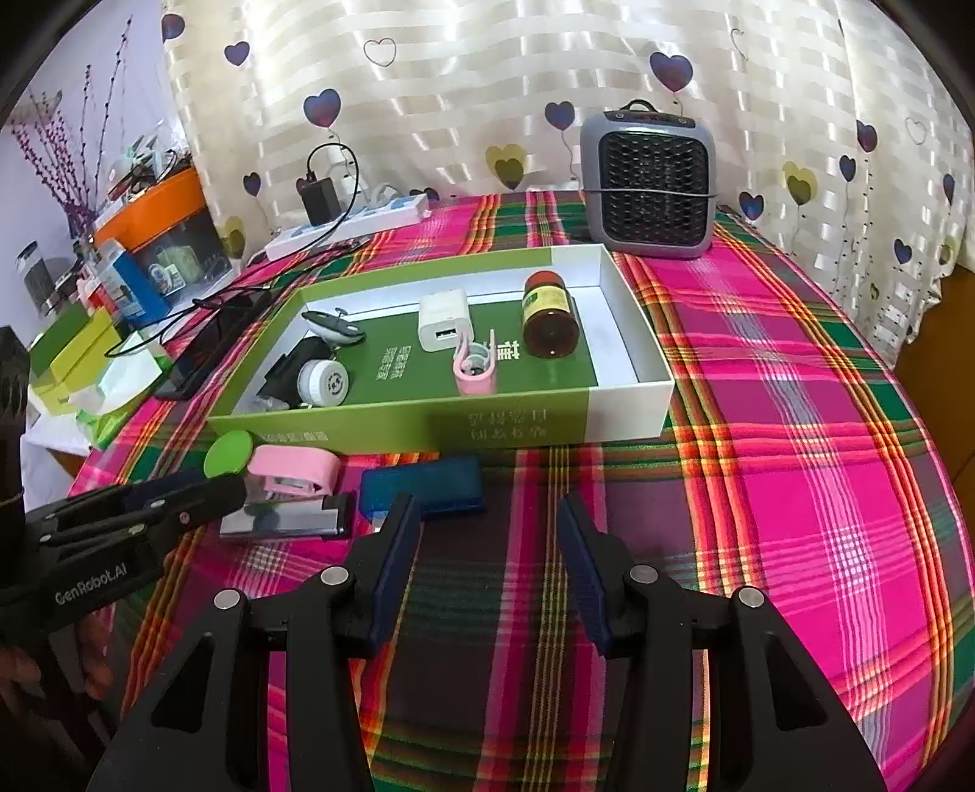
<question>How wide is the brown bottle at x=549, y=328, so I know how far to open the claw? A rough figure will do.</question>
<answer>3 cm</answer>
<question>Which is the far one, the pink clip at x=299, y=471 or the brown bottle at x=549, y=328?</question>
<answer>the brown bottle</answer>
<question>Find the distance between the brown bottle at x=549, y=328 and the pink clip at x=299, y=471. A rough figure will do.</question>
<answer>14 cm</answer>
<question>Work out how far the box at x=627, y=403 is from the camera's viewpoint. A rough figure will do.</question>
<answer>15 cm</answer>
